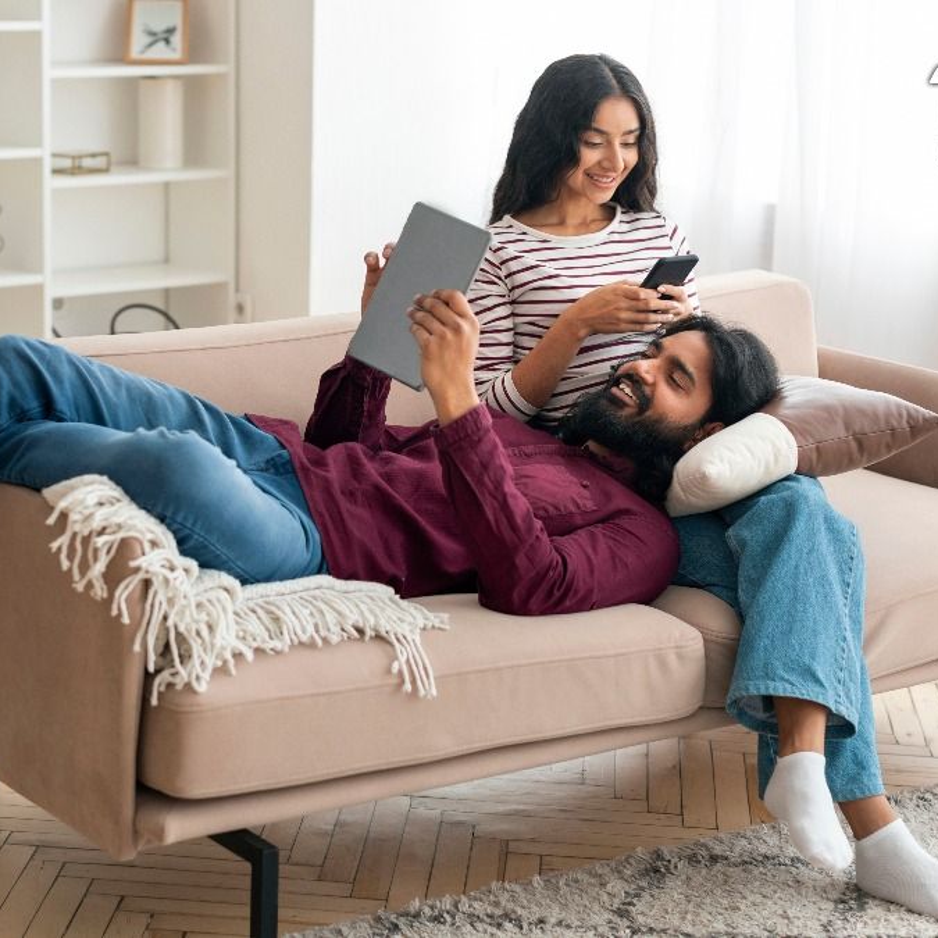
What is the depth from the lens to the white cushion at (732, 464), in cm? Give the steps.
Edges: (665, 503), (796, 440)
True size parallel to the image plane: about 20.8 cm
Size in pixels = sqrt((796 - 665)^2 + (503 - 440)^2) = 145 px
Focal length: about 2030 px
Distance = focal length * true size / size in pixels = 2030 * 20.8 / 145 = 291.2 cm
